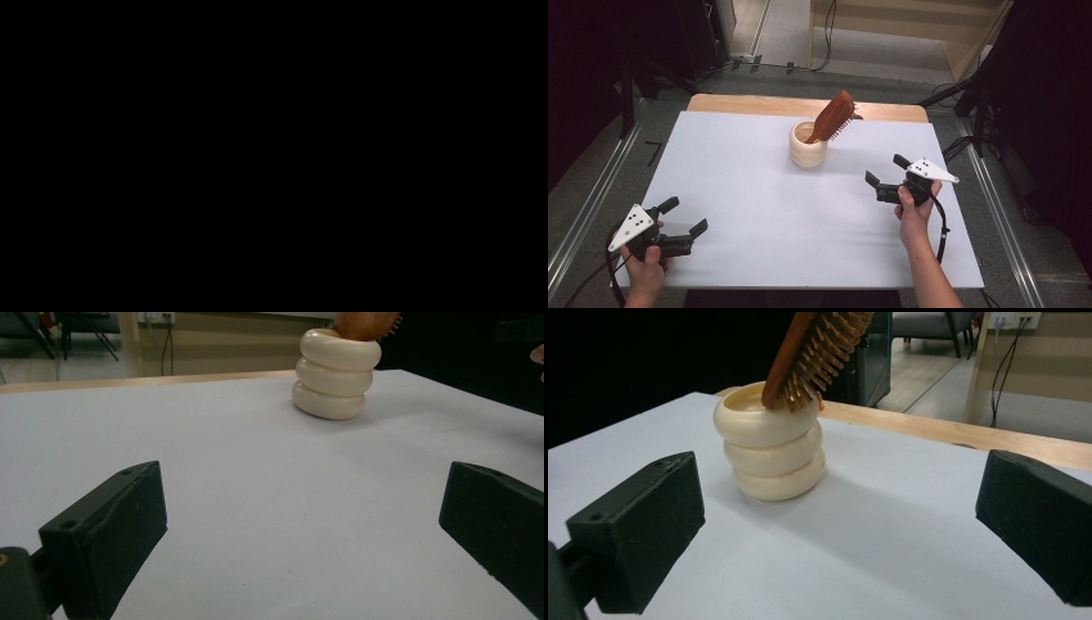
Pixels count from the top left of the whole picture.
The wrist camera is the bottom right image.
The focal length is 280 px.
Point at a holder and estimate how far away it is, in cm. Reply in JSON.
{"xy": [770, 447], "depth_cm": 25.1}
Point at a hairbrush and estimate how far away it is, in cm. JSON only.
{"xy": [814, 352], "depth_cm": 19.5}
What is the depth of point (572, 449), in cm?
44.6
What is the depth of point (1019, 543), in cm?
7.8
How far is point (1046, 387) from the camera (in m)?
1.150
